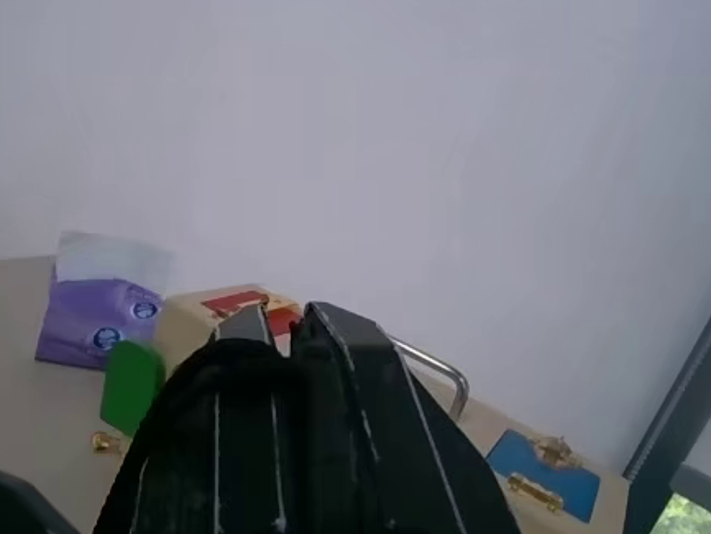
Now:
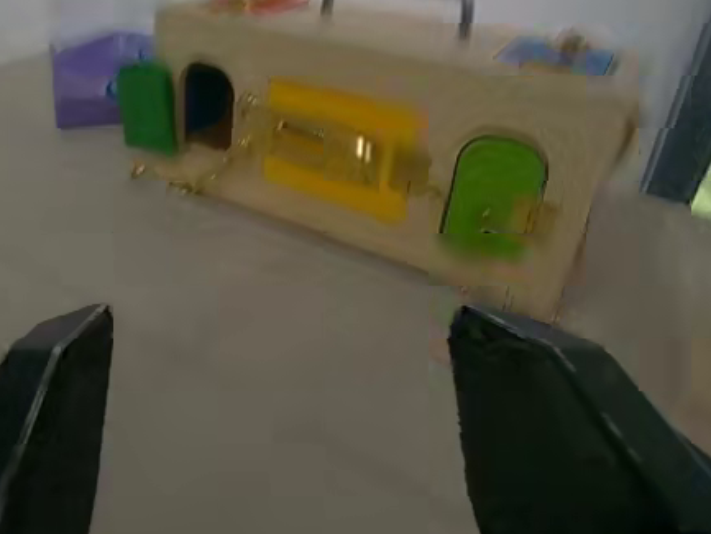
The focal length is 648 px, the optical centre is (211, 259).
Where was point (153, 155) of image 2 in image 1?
[123, 435]
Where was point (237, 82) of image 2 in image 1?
hidden
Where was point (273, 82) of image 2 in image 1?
hidden
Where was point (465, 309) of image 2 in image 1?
on the gripper
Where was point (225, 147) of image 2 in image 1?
hidden
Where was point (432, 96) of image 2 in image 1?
hidden
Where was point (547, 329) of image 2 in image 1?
on the gripper
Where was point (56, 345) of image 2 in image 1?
on the gripper
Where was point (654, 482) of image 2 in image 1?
on the gripper
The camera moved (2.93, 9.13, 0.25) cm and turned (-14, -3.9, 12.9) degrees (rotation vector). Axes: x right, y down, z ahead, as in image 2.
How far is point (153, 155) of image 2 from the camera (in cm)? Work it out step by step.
Match in image 1: (123, 435)
Lens distortion: small
Corrected for the turn = (123, 435) rotated by (14, 3.9, -12.9) degrees = (192, 283)
Disparity in y = 283 - 155 = 128 px
Pixels from centre = 283 - 259 = 24 px
Depth = (focal length * move down - pixels from centre * move ahead) / disparity = (648 * 9.13 - 24 * 0.25) / 128 = (5916.24 - 6) / 128 = 5910.24 / 128 = 46.2 cm
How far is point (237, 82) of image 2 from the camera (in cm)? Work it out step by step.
Match in image 1: hidden, so can't triangulate
Depth ≈ 40.6 cm
